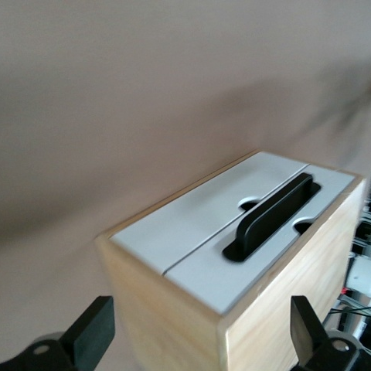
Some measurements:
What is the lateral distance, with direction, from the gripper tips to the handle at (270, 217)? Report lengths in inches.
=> My estimate is 2.6 in right.
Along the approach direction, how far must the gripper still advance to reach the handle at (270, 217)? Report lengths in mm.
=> About 190 mm, forward only.
